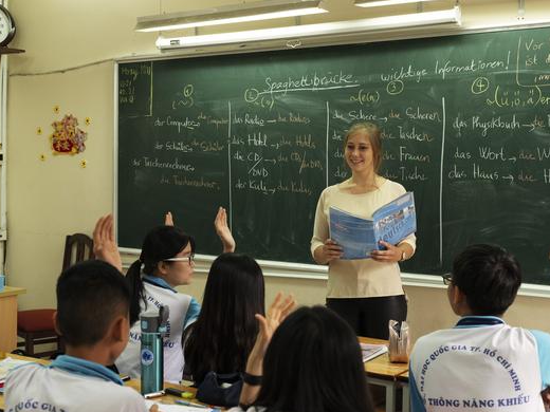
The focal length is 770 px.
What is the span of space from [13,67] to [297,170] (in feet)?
9.22

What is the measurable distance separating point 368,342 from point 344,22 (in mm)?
2071

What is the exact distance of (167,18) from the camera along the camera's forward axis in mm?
4954

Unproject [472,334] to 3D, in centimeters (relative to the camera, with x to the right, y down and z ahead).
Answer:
(55, 36, 219)

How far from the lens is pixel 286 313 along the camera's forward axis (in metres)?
2.02

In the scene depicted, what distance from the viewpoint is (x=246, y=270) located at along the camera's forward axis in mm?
2550

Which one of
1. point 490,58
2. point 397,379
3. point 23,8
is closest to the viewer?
point 397,379

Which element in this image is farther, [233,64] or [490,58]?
[233,64]

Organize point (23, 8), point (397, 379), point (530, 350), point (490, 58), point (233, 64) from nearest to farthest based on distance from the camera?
point (530, 350) < point (397, 379) < point (490, 58) < point (233, 64) < point (23, 8)

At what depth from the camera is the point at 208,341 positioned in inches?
99.6

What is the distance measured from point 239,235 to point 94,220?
1.37m

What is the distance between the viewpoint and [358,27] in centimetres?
453

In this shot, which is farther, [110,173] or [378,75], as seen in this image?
[110,173]

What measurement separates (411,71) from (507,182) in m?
0.84

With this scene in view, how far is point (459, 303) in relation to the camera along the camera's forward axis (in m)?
2.33

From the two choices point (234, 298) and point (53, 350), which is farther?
point (53, 350)

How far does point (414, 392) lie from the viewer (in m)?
2.37

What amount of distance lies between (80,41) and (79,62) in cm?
16

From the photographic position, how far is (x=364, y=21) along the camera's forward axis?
14.8ft

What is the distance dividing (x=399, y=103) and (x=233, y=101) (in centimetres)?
120

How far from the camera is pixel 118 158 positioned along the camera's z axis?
18.7 ft

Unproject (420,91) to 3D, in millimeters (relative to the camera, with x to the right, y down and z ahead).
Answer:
(829, -655, 4402)

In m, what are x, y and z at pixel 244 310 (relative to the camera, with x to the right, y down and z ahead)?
(-0.10, 0.34, 2.53)
